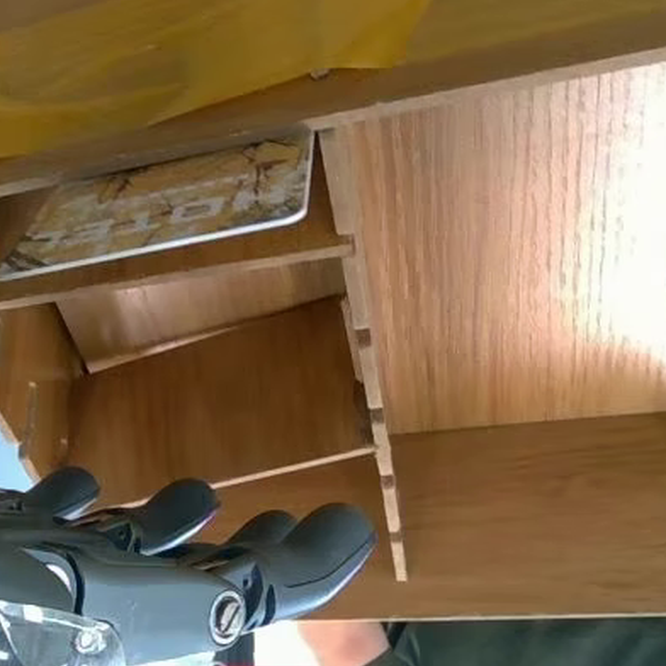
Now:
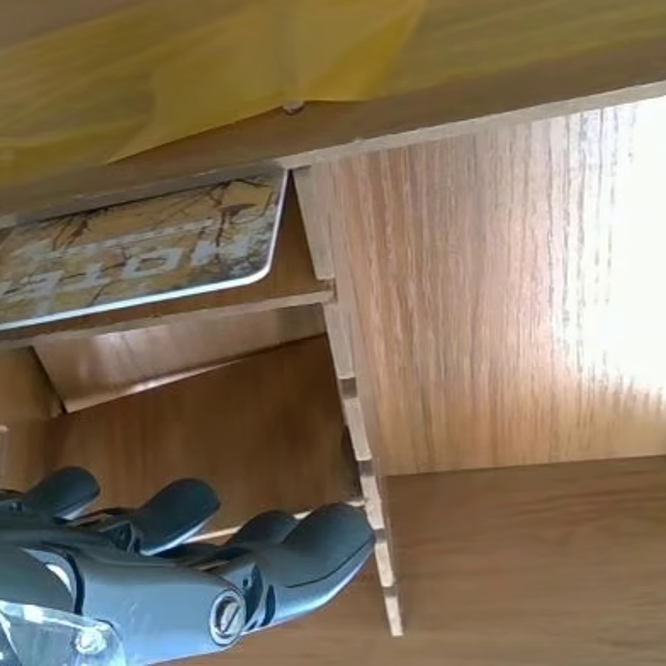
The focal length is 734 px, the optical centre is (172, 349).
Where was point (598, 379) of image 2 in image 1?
[592, 340]
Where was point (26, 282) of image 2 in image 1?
[79, 230]
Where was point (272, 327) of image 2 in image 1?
[287, 288]
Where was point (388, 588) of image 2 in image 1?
[394, 534]
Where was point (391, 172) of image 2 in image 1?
[404, 137]
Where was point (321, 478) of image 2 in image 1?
[334, 427]
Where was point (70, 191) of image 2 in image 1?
[112, 150]
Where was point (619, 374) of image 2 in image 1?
[611, 334]
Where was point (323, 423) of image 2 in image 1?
[335, 382]
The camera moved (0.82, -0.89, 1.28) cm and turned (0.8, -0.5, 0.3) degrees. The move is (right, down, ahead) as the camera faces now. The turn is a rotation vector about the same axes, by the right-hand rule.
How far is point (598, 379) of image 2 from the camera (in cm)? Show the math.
Same point in image 1: (592, 340)
Lens distortion: small
With the camera's turn undone = (592, 340) rotated by (-0.8, 0.5, -0.3) degrees = (600, 348)
Shift in y = 348 − 379 = -31 px
Pixels from centre = 348 − 349 = -1 px
Depth = (focal length × move down − pixels from centre × move ahead) ÷ shift = (734 × (-0.89) − (-1) × 1.28) ÷ (-31) = (-653.26 − (-1.28)) ÷ (-31) = -651.98 ÷ (-31) = 21.0 cm
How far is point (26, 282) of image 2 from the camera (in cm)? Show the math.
Same point in image 1: (79, 230)
Lens distortion: small
With the camera's turn undone = (79, 230) rotated by (-0.8, 0.5, -0.3) degrees = (85, 241)
Shift in x = 85 − 26 = 59 px
Pixels from centre = 85 − 172 = -87 px
Depth = (focal length × move right − pixels from centre × move ahead) ÷ shift = (734 × 0.82 − (-87) × 1.28) ÷ 59 = (601.88 − (-111.36)) ÷ 59 = 713.24 ÷ 59 = 12.1 cm
